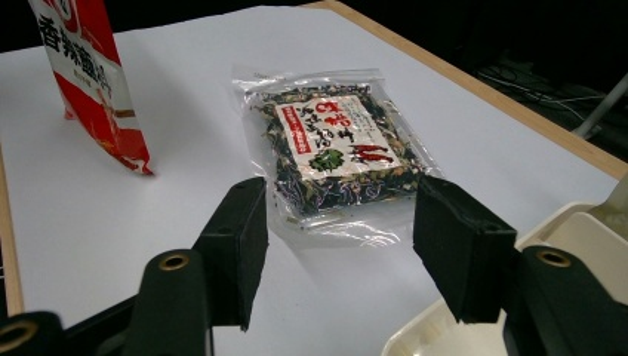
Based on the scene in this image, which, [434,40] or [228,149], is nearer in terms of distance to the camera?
[228,149]

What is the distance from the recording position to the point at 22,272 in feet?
0.77

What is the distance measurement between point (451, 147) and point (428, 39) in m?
1.38

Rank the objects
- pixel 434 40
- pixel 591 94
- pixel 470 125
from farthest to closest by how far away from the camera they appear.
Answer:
pixel 591 94 > pixel 434 40 > pixel 470 125

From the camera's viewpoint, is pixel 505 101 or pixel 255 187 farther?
pixel 505 101

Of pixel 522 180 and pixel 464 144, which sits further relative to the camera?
pixel 464 144

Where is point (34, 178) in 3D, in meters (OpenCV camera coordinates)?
(-0.253, 0.001, 0.290)

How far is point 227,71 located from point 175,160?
0.548ft

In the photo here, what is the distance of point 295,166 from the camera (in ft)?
0.96

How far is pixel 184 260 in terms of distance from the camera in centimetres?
6.7

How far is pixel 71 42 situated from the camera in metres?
0.26

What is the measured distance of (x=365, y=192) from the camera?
0.28 meters

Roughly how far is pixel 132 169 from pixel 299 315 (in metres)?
0.20

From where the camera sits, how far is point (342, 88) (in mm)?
393

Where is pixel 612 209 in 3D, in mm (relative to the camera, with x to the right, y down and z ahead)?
(205, 22, 220)

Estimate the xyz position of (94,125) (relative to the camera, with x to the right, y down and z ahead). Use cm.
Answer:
(-20.9, -5.0, 30.5)

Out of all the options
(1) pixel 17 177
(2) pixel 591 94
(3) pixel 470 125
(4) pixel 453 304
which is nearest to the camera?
(4) pixel 453 304

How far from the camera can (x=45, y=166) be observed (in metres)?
0.30

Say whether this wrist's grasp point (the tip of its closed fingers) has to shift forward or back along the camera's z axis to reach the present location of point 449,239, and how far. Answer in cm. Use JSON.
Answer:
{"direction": "back", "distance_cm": 3.3}

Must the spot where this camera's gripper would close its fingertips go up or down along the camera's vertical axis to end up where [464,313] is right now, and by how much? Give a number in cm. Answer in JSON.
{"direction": "down", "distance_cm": 2.5}

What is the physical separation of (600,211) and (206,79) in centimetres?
41.3

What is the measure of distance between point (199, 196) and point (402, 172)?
187 millimetres

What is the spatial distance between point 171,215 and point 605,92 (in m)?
2.19

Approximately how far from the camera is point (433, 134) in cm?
36.4

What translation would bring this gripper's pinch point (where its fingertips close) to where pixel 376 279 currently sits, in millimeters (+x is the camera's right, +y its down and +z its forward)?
(39, 70, 132)

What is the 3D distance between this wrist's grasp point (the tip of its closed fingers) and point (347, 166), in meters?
0.19

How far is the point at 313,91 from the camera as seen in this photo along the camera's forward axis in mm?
383
